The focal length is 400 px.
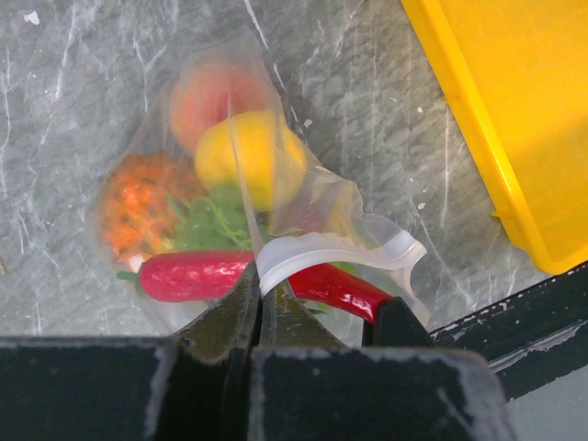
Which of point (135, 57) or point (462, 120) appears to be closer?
point (135, 57)

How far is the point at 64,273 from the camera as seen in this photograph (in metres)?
0.375

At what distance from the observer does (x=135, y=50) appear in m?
0.353

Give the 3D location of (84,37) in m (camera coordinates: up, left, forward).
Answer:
(0.163, 0.186, 0.346)

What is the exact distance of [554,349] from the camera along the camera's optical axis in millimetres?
446

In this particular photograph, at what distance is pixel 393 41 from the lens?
378 millimetres

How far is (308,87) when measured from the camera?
0.376 metres

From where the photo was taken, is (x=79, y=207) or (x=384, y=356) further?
(x=79, y=207)

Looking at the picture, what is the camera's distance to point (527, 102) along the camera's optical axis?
0.401 metres

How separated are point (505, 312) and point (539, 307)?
39 mm

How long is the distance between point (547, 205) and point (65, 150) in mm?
483

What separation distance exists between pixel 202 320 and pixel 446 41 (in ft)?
1.055

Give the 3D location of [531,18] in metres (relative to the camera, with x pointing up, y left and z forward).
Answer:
(0.196, -0.231, 0.389)

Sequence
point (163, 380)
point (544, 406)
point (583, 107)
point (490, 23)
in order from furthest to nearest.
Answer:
point (544, 406)
point (583, 107)
point (490, 23)
point (163, 380)

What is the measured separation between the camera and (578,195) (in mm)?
423

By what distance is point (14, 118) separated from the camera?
1.146ft

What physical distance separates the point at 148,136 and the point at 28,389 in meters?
0.361

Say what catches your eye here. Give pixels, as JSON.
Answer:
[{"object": "zip-top bag", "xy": [317, 198]}, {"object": "zipper", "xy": [317, 251]}]
